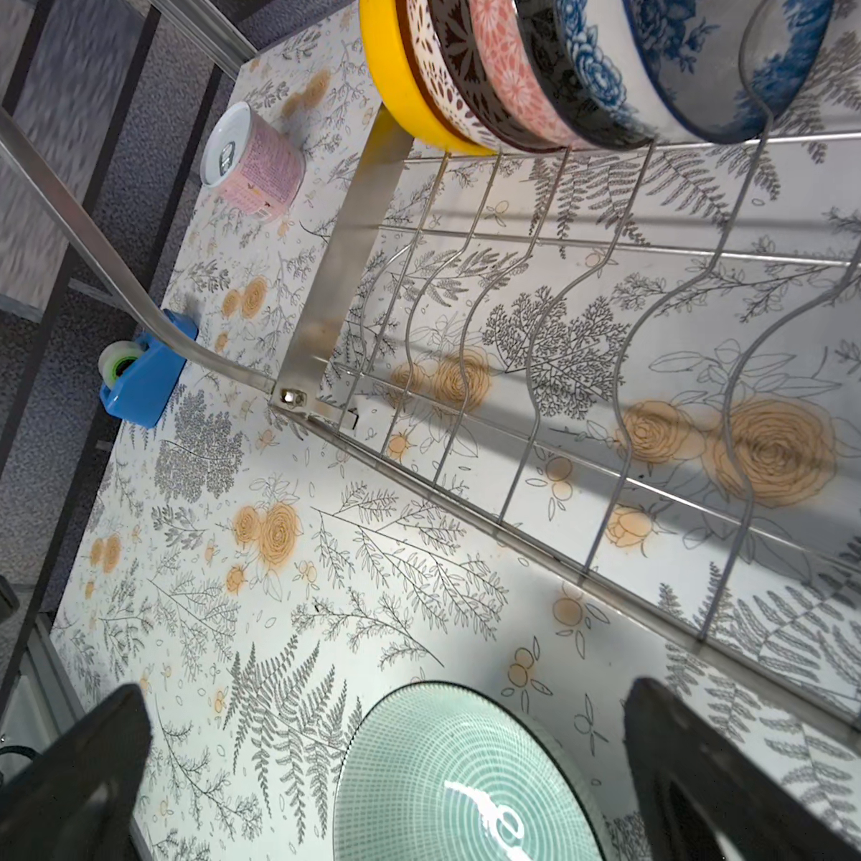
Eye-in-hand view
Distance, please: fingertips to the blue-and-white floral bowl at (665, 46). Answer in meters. 0.258 m
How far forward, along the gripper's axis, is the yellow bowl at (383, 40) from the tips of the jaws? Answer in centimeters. 20.0 cm
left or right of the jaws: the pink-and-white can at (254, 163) Left
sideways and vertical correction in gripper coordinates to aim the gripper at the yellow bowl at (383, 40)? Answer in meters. Left by 0.002 m, then up by 0.138 m
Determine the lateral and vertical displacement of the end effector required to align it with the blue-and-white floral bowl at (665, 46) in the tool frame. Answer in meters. Right by 0.116 m, then up by 0.134 m
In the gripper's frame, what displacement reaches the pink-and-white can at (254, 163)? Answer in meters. Left by 0.115 m, then up by 0.098 m, then forward by 0.408 m
